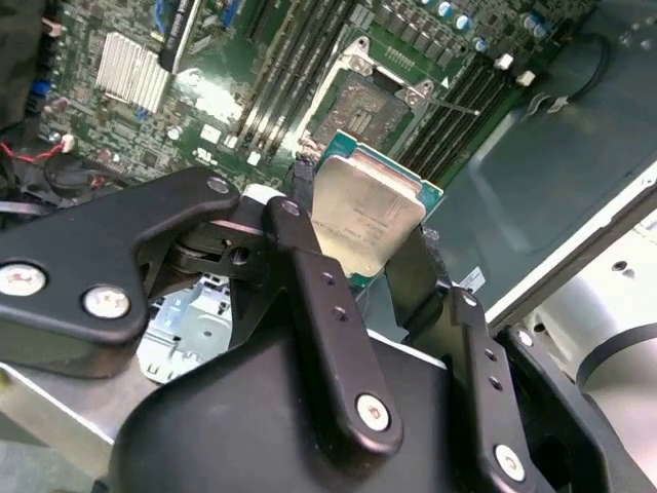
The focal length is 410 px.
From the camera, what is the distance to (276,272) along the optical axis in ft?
0.302

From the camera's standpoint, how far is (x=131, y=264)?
0.228 ft

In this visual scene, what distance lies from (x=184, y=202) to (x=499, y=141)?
10.96 inches

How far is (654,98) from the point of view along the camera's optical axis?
0.190m

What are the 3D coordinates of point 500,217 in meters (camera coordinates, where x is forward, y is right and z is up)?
(0.260, 0.111, 0.017)

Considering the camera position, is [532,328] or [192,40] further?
[532,328]

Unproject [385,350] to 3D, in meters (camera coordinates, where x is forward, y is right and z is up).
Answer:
(0.087, 0.013, -0.023)

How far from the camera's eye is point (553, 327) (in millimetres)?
384

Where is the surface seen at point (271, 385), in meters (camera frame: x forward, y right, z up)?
(0.066, -0.009, -0.023)

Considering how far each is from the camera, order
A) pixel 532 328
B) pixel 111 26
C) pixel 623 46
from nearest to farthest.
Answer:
pixel 623 46, pixel 111 26, pixel 532 328

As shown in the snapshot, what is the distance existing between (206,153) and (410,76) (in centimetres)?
16.7

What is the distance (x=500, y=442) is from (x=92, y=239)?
0.078 meters

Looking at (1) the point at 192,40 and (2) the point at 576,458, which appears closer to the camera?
(2) the point at 576,458

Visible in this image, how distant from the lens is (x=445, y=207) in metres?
0.327

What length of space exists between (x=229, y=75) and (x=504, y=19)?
19.2cm

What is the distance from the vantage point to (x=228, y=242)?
10.2 cm

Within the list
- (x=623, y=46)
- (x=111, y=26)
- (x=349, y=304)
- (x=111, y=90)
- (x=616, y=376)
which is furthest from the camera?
(x=616, y=376)

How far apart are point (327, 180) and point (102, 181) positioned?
27.4cm

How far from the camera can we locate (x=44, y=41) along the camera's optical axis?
280mm

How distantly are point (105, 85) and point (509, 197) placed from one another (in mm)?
293

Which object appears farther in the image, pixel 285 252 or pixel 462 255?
pixel 462 255

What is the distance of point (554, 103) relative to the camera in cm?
25.9

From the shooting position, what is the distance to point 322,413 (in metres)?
0.062
